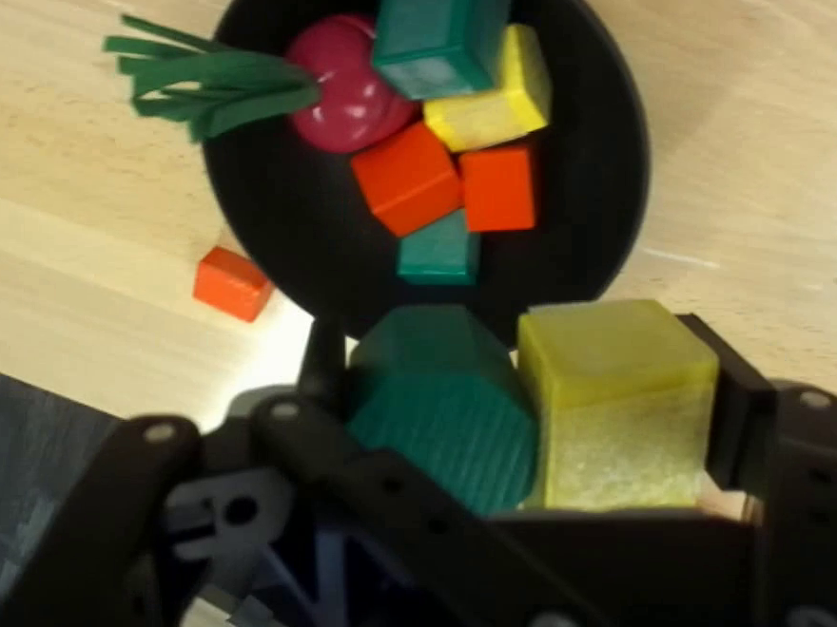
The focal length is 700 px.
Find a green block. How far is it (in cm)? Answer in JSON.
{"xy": [442, 409], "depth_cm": 13.0}
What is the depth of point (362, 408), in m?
0.131
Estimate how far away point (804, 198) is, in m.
0.287
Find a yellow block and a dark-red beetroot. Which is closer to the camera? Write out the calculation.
Yellow block: pixel (623, 403), depth ≈ 12.9 cm
Dark-red beetroot: pixel (340, 86), depth ≈ 25.8 cm
Comparison: 12.9 < 25.8
Closer: yellow block
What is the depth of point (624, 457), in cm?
13.4
